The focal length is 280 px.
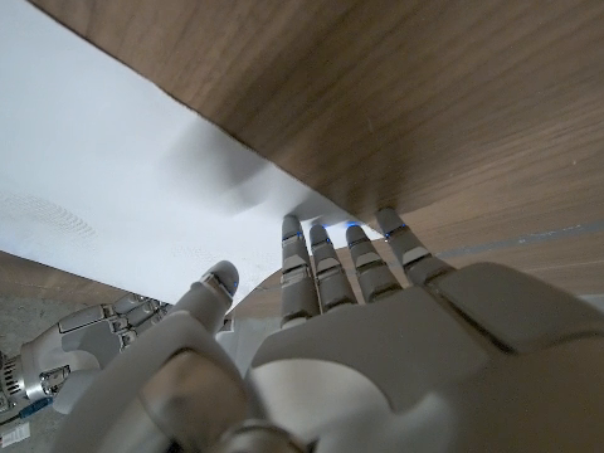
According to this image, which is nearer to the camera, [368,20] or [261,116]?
[368,20]

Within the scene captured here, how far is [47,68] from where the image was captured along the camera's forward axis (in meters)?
0.10

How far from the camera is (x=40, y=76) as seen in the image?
0.10 metres

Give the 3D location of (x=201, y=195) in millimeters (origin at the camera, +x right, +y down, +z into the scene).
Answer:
(-63, -17, 172)

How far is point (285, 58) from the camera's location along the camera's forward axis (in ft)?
0.31

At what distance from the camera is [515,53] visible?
9.2 centimetres

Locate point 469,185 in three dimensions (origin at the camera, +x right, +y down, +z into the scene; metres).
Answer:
(0.092, -0.020, 0.158)

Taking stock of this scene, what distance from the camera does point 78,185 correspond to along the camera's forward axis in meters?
0.17

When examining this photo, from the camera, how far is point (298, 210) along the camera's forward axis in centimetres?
18.6

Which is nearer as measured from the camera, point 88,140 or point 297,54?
point 297,54

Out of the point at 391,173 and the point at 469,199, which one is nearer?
the point at 391,173

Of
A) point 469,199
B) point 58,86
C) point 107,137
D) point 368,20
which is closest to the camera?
point 368,20

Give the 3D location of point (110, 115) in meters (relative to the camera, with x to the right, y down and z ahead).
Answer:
(-0.082, -0.044, 0.117)

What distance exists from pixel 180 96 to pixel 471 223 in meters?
0.19

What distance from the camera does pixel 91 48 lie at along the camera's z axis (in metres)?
0.09

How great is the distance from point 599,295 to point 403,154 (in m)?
0.40

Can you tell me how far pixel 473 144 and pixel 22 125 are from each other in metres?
0.21

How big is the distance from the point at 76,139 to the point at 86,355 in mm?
286

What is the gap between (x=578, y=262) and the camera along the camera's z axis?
0.856 ft

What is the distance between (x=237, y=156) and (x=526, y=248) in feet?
0.80

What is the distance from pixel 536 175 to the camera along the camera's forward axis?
148 millimetres

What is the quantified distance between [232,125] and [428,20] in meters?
0.08

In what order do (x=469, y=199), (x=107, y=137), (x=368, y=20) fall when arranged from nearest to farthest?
(x=368, y=20) → (x=107, y=137) → (x=469, y=199)
